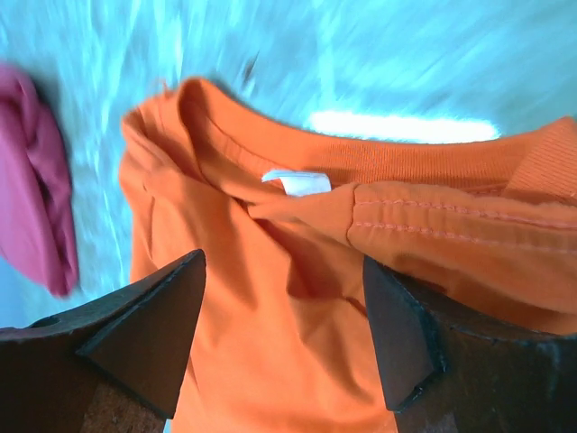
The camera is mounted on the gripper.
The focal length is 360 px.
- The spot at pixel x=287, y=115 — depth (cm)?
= 16.2
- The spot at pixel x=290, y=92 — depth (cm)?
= 15.8
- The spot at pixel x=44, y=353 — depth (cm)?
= 5.5
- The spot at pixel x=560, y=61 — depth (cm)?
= 10.0
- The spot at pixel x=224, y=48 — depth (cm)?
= 17.7
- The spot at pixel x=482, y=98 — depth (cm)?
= 11.3
